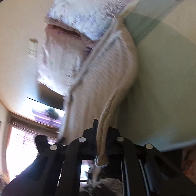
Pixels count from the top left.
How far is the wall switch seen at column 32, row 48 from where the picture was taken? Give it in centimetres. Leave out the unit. 53.0
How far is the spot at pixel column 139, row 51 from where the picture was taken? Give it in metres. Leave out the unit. 0.150
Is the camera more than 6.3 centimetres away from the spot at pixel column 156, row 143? Yes.
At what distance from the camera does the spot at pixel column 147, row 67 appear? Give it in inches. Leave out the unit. 5.1
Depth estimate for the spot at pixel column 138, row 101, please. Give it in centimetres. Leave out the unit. 13.2
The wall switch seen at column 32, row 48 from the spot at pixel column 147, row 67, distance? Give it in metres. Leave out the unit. 0.805
